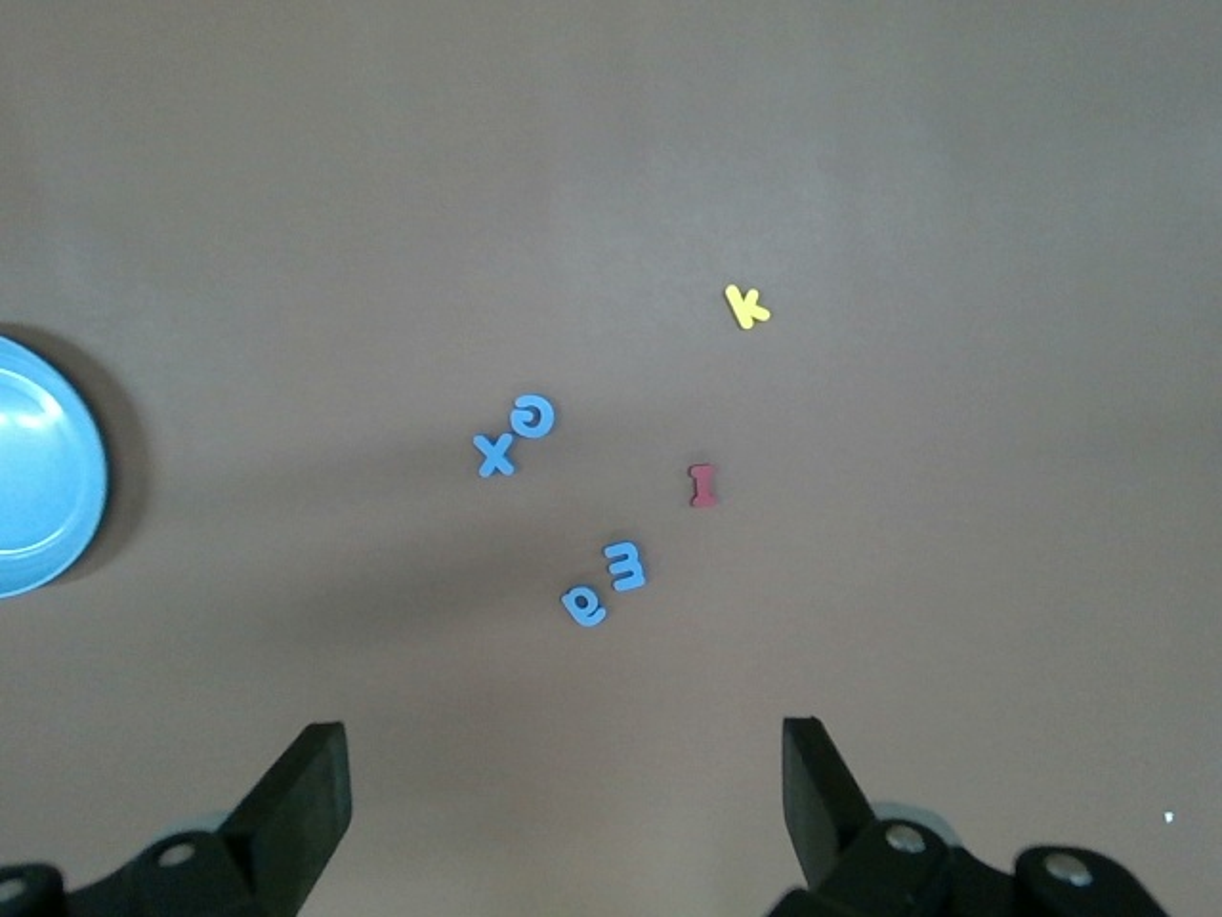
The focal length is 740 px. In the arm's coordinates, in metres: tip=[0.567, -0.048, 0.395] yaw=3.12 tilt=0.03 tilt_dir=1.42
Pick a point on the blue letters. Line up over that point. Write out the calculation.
Blue letters: pixel (627, 568)
Spot straight below the gripper: (597, 461)
Offset right in the image ≈ 0.021 m
Offset up in the image ≈ -0.084 m
Image right, in the arm's axes = (cos(yaw), sin(yaw)) = (cos(3.12), sin(3.12)) = (-1.000, 0.022)
Image up, in the arm's axes = (-sin(yaw), cos(yaw)) = (-0.022, -1.000)
Move = offset right · image right + offset up · image up = 0.021 · (-1.000, 0.022) + (-0.084) · (-0.022, -1.000) = (-0.019, 0.084) m
New position = tip + move = (0.567, -0.048) + (-0.019, 0.084) = (0.548, 0.036) m
Length of the move = √((-0.019)² + 0.084²) = 0.086 m
Lined up before moving (within 0.02 m)? 0.086 ≥ 0.02, so no
